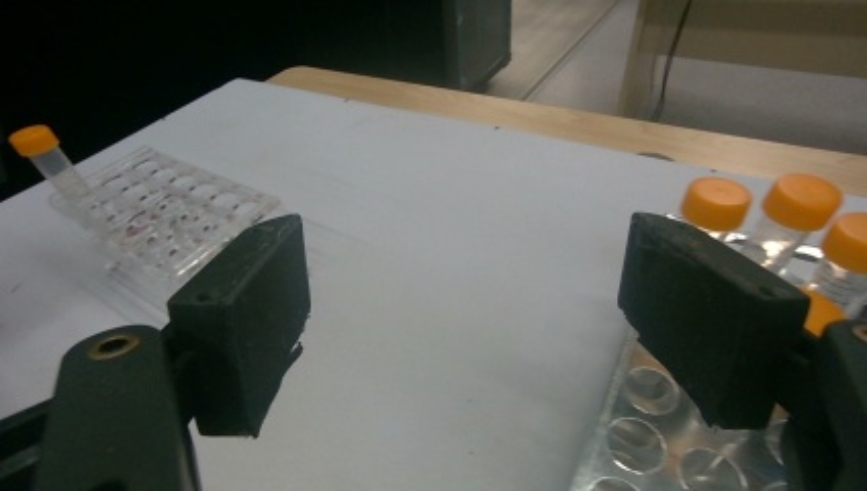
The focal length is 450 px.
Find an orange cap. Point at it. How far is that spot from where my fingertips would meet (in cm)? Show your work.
Where the fingertips would meet: at (468, 271), depth ≈ 11.2 cm
Orange cap: at (802, 199), depth ≈ 15.5 cm
Forward = object depth − fingertip depth = 15.5 − 11.2 = 4.3 cm
Right of the fingertips ≈ 12.1 cm
Down from the fingertips ≈ -2.3 cm
Distance = √(forward² + right² + down²) = √(4.3² + 12.1² + (-2.3)²) = 13.0 cm
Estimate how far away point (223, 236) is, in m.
0.262
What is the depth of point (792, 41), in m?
1.183
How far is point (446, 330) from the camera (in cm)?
28.5
